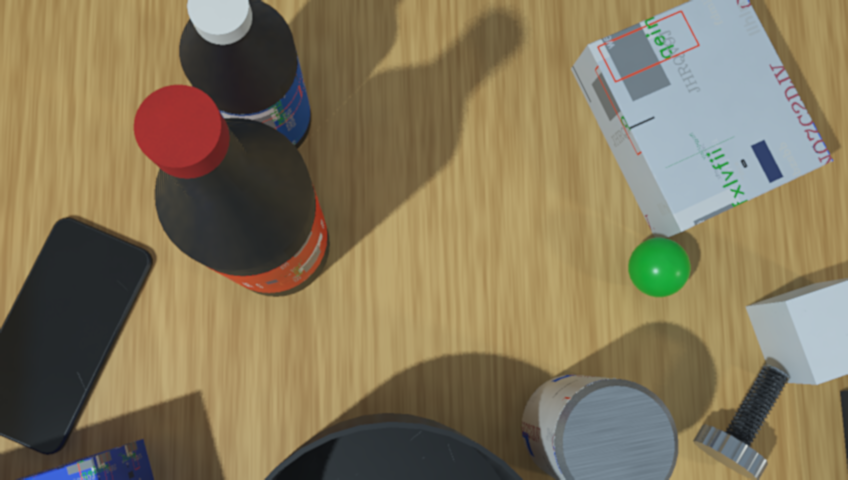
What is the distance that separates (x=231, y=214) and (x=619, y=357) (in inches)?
13.32

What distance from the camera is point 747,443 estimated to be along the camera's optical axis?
1.795ft

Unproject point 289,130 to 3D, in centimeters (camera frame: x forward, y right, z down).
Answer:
(53.5, -9.0, -7.3)

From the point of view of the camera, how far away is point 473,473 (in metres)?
0.558

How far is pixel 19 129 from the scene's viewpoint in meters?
0.575

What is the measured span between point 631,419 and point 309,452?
223 millimetres

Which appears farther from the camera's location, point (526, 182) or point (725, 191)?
point (526, 182)

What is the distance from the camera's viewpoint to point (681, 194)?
0.549 m

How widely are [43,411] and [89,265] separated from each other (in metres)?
0.103

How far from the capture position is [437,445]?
22.01 inches

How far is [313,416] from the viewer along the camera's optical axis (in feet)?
1.838

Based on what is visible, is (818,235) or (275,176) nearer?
(275,176)

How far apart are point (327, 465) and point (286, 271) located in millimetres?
171

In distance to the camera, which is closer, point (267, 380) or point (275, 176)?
point (275, 176)

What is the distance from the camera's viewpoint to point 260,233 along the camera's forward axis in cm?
36.9

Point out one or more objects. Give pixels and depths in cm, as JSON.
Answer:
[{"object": "cube", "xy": [805, 331], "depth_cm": 53.3}, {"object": "phone", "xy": [64, 330], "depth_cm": 54.9}]

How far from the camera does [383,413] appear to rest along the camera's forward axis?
1.830ft

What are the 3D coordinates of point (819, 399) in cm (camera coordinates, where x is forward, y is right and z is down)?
(58.6, 29.0, 11.7)
